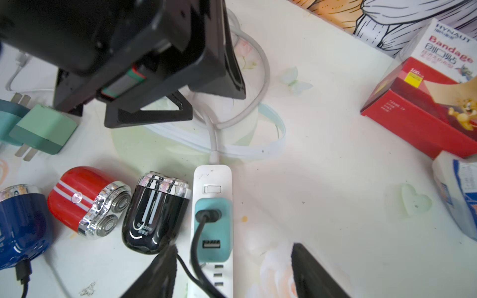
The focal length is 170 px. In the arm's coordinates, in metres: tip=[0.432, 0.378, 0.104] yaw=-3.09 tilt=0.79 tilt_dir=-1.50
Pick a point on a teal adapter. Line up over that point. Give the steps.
Teal adapter: pixel (216, 240)
Going straight down, the gripper lands at: (235, 245)
Gap right in the picture ≈ -0.013 m
Gap up in the picture ≈ 0.003 m
Picture right, in the arm's axes = (cos(yaw), sin(yaw)) = (cos(-3.09), sin(-3.09)) = (-0.999, -0.052)
Picture up, in the arm's axes = (-sin(yaw), cos(yaw)) = (0.052, -0.999)
Move = gap right · picture right + gap up · picture up = -0.013 · (-0.999, -0.052) + 0.003 · (0.052, -0.999) = (0.013, -0.002) m
Target = tip + move = (0.432, 0.378) + (0.013, -0.002) = (0.445, 0.376) m
Distance to move = √(0.013² + (-0.002)²) = 0.013 m
Lined up to begin with (within 0.02 m)? 0.013 < 0.02, so yes
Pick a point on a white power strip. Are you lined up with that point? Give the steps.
White power strip: pixel (212, 176)
Going straight down, the gripper lands at: (235, 245)
Gap right in the picture ≈ -0.024 m
Gap up in the picture ≈ 0.054 m
Picture right, in the arm's axes = (cos(yaw), sin(yaw)) = (cos(-3.09), sin(-3.09)) = (-0.999, -0.052)
Picture up, in the arm's axes = (-sin(yaw), cos(yaw)) = (0.052, -0.999)
Move = gap right · picture right + gap up · picture up = -0.024 · (-0.999, -0.052) + 0.054 · (0.052, -0.999) = (0.027, -0.053) m
Target = tip + move = (0.432, 0.378) + (0.027, -0.053) = (0.459, 0.325) m
Distance to move = √(0.027² + (-0.053)²) = 0.059 m
Lined up (within 0.02 m)? 0.059 ≥ 0.02, so no
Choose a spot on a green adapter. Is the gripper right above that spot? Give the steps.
Green adapter: pixel (43, 129)
Going straight down, the gripper lands at: (235, 245)
Gap right in the picture ≈ -0.221 m
Gap up in the picture ≈ 0.104 m
Picture right, in the arm's axes = (cos(yaw), sin(yaw)) = (cos(-3.09), sin(-3.09)) = (-0.999, -0.052)
Picture up, in the arm's axes = (-sin(yaw), cos(yaw)) = (0.052, -0.999)
Move = gap right · picture right + gap up · picture up = -0.221 · (-0.999, -0.052) + 0.104 · (0.052, -0.999) = (0.226, -0.092) m
Target = tip + move = (0.432, 0.378) + (0.226, -0.092) = (0.658, 0.286) m
Distance to move = √(0.226² + (-0.092)²) = 0.244 m
Lined up (within 0.02 m)? 0.244 ≥ 0.02, so no
